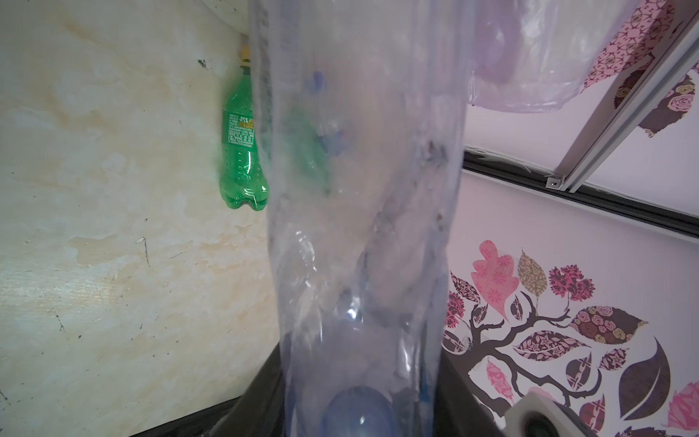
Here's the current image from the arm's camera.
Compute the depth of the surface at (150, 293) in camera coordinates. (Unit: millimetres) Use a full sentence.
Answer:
The depth of the surface at (150, 293) is 277 millimetres.
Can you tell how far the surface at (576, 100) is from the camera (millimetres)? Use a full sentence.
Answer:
The surface at (576, 100) is at a depth of 462 millimetres.
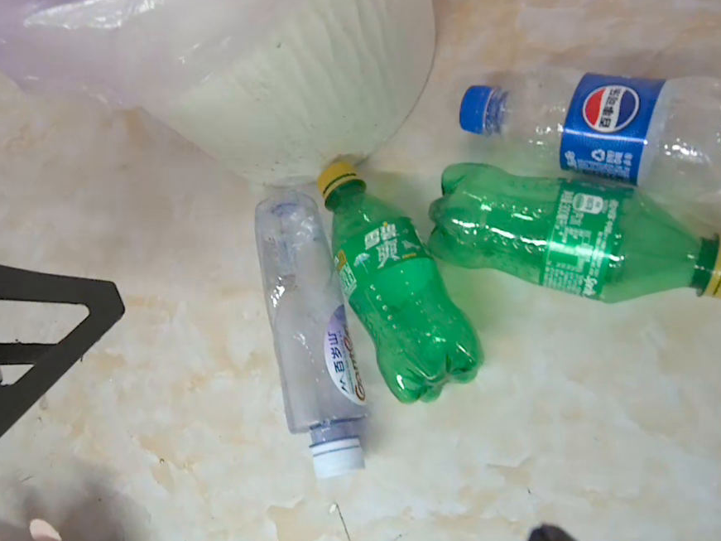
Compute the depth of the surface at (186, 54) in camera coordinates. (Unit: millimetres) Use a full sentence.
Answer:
The depth of the surface at (186, 54) is 241 millimetres.
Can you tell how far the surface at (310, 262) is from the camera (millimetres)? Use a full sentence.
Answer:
The surface at (310, 262) is at a depth of 393 millimetres.
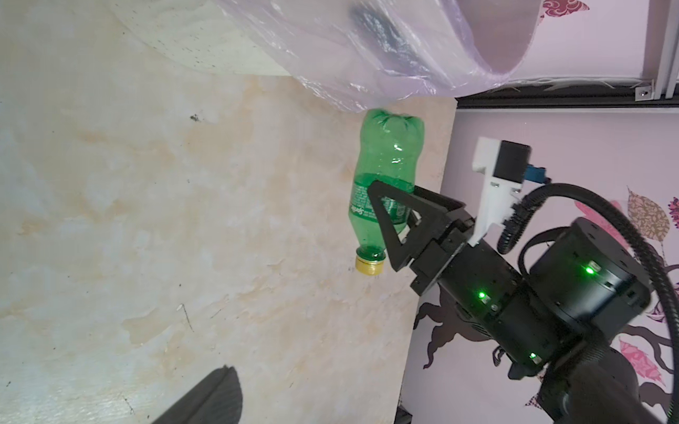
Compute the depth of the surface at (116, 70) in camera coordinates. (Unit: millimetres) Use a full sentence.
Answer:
The depth of the surface at (116, 70) is 330 millimetres.
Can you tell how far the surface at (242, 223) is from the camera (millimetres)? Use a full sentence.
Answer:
The surface at (242, 223) is at a depth of 439 millimetres.
